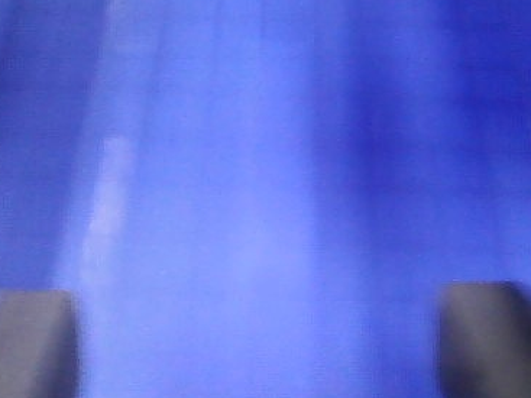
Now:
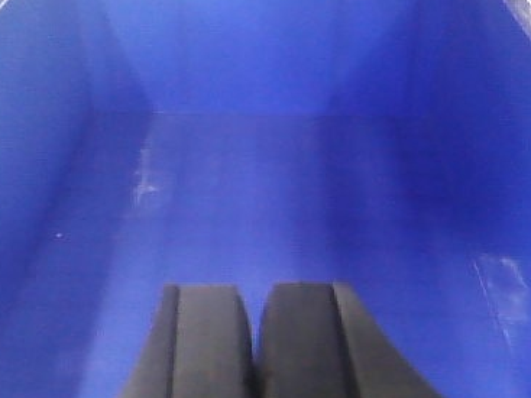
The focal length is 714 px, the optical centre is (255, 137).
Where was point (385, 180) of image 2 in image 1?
[436, 73]
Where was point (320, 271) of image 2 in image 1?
[347, 228]
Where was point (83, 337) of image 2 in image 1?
hidden
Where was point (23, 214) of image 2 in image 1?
out of view
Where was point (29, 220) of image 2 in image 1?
out of view
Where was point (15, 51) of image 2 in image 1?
out of view
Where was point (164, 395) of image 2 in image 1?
on the gripper
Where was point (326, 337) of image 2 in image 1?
on the gripper
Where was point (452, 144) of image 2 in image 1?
out of view
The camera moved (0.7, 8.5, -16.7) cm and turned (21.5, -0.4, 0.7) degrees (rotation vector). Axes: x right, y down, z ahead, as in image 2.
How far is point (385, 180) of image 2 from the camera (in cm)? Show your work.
Match in image 1: (436, 73)
Lens distortion: small
Corrected for the turn = (436, 73) rotated by (-21.5, 0.4, -0.7) degrees = (449, 345)
Disparity in y = 345 − 180 = 165 px
Pixels from centre = 345 − 137 = 208 px
Depth = (focal length × move down − pixels from centre × move ahead) / disparity = (714 × 8.5 − 208 × (-16.7)) / 165 = (6069 − (-3473.6)) / 165 = 9542.6 / 165 = 57.8 cm
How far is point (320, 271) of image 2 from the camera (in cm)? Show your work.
Match in image 1: (347, 228)
Lens distortion: small
Corrected for the turn = (347, 228) rotated by (-21.5, 0.4, -0.7) degrees = (368, 528)
Disparity in y = 528 − 271 = 257 px
Pixels from centre = 528 − 137 = 391 px
Depth = (focal length × move down − pixels from centre × move ahead) / disparity = (714 × 8.5 − 391 × (-16.7)) / 257 = (6069 − (-6529.7)) / 257 = 12598.7 / 257 = 49.0 cm
